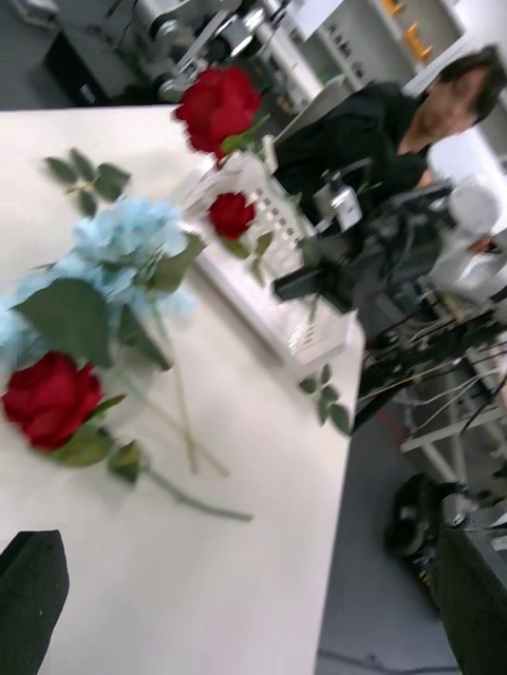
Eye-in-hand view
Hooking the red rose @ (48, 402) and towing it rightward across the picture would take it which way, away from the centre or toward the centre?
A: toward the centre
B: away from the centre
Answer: A
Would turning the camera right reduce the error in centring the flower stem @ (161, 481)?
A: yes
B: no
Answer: B
